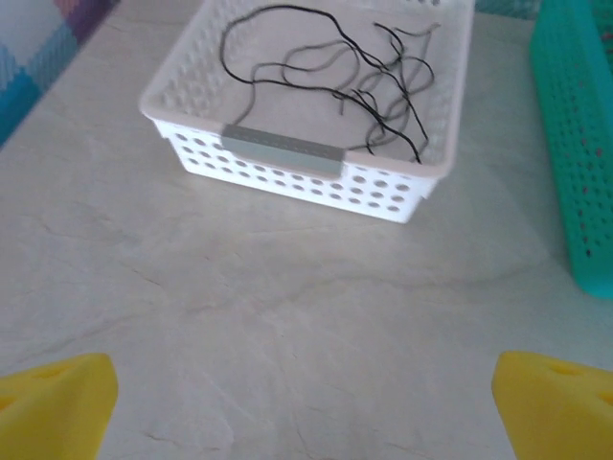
In the comparison of the white basket @ (190, 100) and the teal basket @ (571, 47), the gripper's nearest is the white basket.
